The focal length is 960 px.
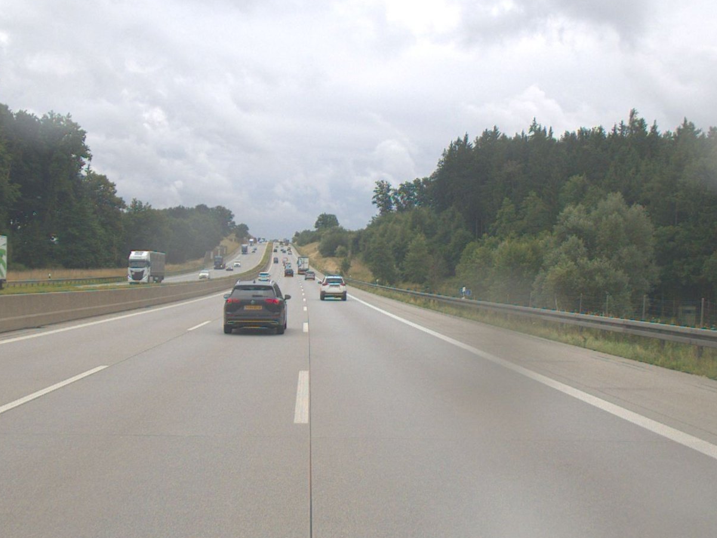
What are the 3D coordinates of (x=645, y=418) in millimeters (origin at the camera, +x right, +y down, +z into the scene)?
(3292, 1640, 11186)

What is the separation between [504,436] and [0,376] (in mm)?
8531

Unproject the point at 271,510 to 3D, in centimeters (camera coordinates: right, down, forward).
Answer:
(-58, 154, 642)

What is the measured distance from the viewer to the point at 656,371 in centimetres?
1716

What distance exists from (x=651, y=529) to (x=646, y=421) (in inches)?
201

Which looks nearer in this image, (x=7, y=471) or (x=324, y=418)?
(x=7, y=471)

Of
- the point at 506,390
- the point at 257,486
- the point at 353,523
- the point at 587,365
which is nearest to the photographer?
the point at 353,523

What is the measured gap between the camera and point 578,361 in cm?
1912

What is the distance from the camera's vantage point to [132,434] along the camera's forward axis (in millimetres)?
9354

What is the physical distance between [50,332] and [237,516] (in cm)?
2157

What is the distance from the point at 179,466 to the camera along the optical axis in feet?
25.9

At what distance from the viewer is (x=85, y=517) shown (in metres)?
6.15

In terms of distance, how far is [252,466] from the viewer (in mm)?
7828

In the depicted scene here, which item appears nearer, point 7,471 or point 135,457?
point 7,471

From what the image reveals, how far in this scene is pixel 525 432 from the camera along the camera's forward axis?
33.0 ft

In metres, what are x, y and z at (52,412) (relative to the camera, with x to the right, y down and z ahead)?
(-3.49, 1.57, 10.86)

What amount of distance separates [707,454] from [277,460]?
392 cm

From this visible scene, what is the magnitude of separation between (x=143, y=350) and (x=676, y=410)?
38.8ft

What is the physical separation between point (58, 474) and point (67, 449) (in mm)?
1065

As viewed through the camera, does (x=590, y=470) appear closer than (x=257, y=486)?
No

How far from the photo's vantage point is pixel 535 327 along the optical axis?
29936 mm

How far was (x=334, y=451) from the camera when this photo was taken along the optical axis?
8.78 meters

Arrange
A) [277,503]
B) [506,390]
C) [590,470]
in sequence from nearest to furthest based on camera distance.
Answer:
[277,503]
[590,470]
[506,390]
